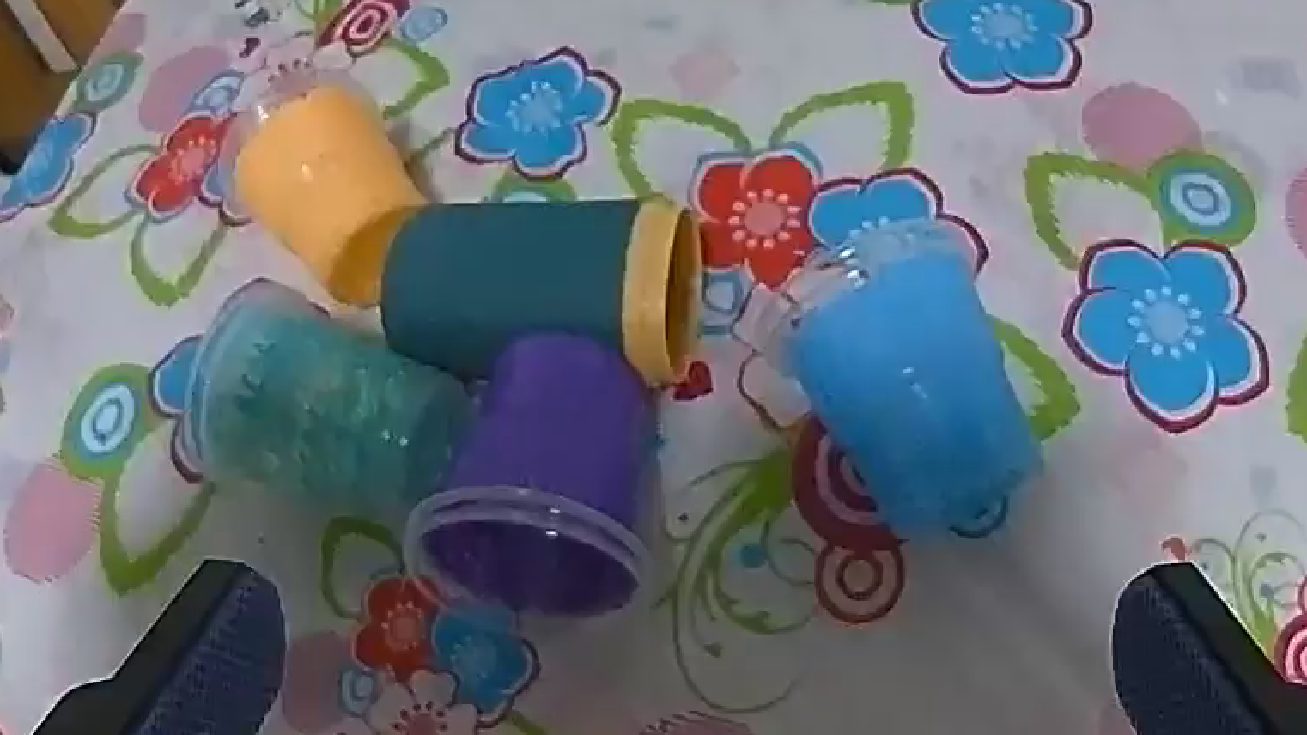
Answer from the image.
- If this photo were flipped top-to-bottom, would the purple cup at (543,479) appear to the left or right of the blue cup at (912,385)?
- Left.
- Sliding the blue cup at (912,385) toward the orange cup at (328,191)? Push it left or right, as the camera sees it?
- Left.
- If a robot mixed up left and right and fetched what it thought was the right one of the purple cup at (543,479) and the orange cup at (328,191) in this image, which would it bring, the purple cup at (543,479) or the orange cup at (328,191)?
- The orange cup.
